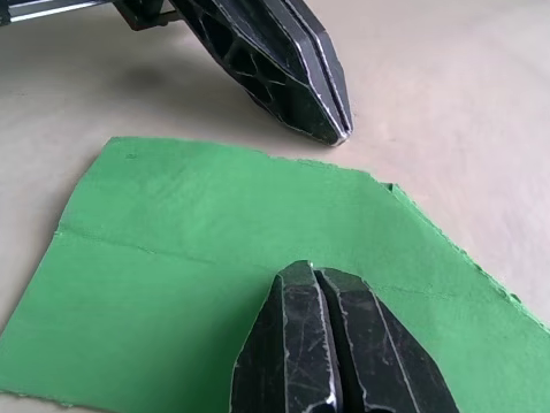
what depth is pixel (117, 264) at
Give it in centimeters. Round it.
Looks like 11 cm.
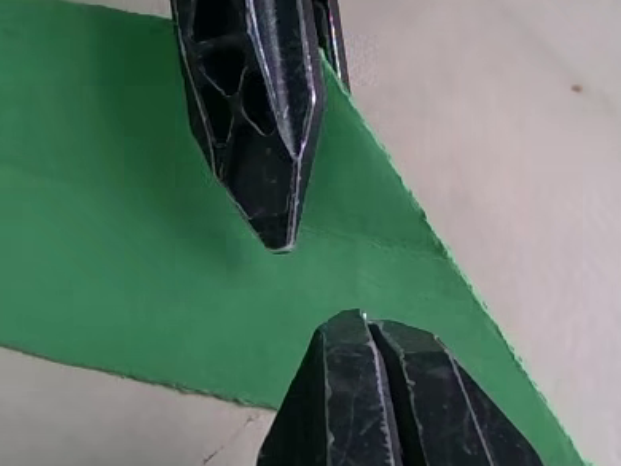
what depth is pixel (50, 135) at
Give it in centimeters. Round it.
Looks like 13 cm.
